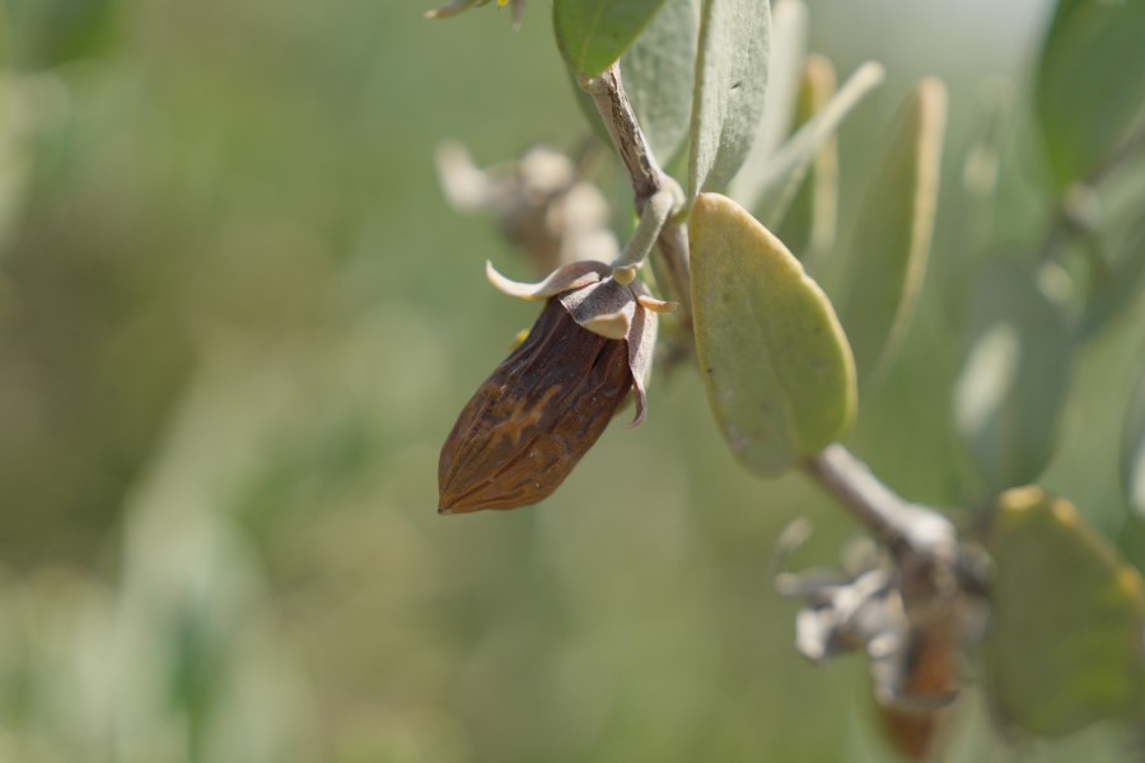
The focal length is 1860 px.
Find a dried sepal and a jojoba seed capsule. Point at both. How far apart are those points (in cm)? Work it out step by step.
Dried sepal: pixel (551, 282), depth ≈ 11.3 cm
Jojoba seed capsule: pixel (534, 417), depth ≈ 11.3 cm
Gap in the image plane ≈ 0.8 cm
Depth gap = 11.3 - 11.3 = 0.0 cm
Total distance = sqrt(gap in the image plane^2 + depth gap^2) = sqrt(0.8^2 + 0.0^2) = 0.8 cm
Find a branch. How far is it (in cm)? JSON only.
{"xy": [832, 463], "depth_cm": 14.3}
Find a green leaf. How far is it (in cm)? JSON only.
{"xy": [896, 234], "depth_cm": 14.0}
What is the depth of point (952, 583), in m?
0.150
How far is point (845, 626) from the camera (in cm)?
14.5
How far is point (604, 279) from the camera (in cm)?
11.3
